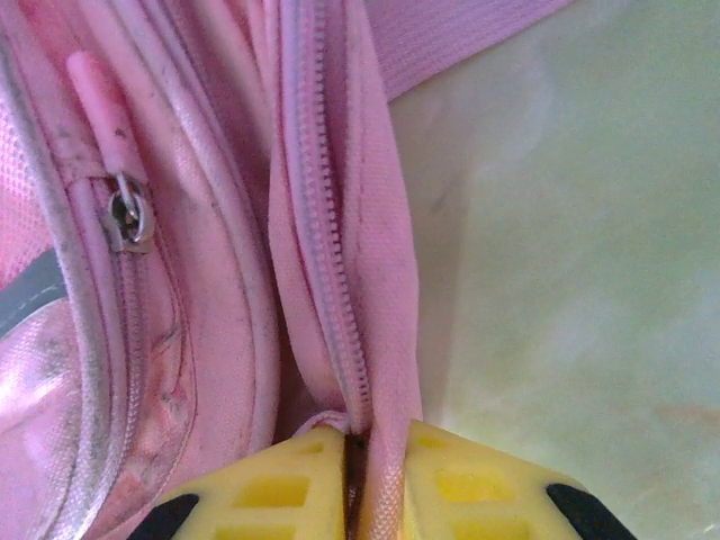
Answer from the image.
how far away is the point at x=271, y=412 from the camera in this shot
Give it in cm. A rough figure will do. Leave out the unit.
10
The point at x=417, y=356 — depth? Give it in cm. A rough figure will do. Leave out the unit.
11
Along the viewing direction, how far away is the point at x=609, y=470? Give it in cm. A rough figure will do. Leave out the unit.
9
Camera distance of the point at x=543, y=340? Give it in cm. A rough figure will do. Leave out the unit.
9
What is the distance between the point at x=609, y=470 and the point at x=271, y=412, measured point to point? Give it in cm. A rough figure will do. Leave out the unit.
7
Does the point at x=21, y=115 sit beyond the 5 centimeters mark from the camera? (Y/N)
Y.
